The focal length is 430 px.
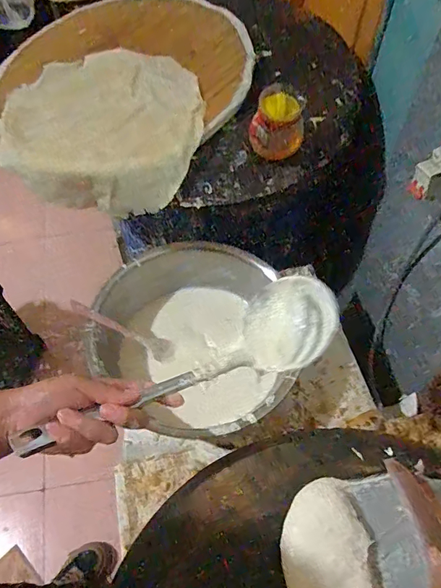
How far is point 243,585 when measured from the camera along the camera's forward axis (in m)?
0.427

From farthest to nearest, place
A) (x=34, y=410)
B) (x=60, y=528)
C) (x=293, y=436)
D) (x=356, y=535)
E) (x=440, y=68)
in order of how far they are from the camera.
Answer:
(x=60, y=528) → (x=440, y=68) → (x=293, y=436) → (x=356, y=535) → (x=34, y=410)

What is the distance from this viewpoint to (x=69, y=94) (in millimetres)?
954

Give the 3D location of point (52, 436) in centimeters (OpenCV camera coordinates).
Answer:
(-15.2, 12.9, 37.3)

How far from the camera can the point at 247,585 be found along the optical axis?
0.426 m

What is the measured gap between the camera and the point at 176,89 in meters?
0.902

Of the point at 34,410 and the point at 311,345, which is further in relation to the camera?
the point at 311,345

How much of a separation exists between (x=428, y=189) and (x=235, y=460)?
1.702ft

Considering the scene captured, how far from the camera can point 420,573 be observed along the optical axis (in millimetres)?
419

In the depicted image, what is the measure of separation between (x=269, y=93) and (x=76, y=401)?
25.40 inches

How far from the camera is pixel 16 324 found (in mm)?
1307

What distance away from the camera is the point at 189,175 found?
85.6 cm

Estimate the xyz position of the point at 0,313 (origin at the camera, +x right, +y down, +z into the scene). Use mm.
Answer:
(-640, 58, 1238)

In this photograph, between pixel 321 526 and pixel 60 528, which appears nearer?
pixel 321 526

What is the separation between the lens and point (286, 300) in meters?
0.521

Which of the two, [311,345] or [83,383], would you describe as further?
[311,345]

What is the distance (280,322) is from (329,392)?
388 millimetres

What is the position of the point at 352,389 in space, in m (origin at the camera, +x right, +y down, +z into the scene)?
(0.260, 0.191, 0.853)

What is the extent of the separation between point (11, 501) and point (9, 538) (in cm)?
10.3

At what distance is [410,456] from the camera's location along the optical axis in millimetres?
497

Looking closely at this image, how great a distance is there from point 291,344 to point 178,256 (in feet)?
1.494

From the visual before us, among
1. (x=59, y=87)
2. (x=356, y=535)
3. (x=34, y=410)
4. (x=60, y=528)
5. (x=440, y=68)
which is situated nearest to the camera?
(x=34, y=410)

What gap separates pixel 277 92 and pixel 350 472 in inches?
25.09
